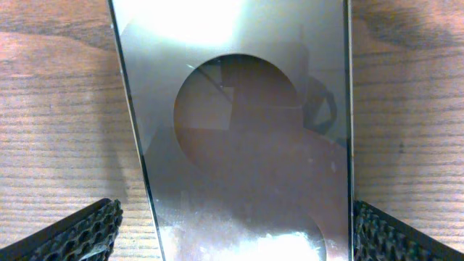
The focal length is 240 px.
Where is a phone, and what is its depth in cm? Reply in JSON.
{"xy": [235, 64], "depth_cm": 8.4}
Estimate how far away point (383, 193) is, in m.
0.094
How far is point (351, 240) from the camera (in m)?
0.096
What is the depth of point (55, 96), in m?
0.094
